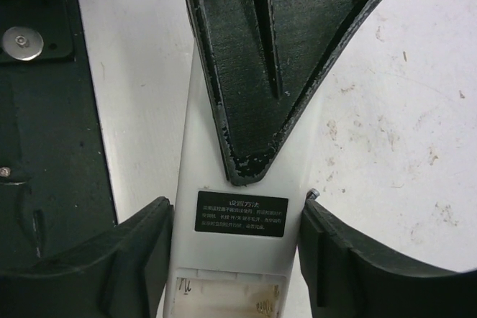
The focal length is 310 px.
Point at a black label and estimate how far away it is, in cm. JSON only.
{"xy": [231, 213], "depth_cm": 12.5}
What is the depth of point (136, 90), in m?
0.285
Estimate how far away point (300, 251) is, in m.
0.141
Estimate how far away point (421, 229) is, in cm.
34.9
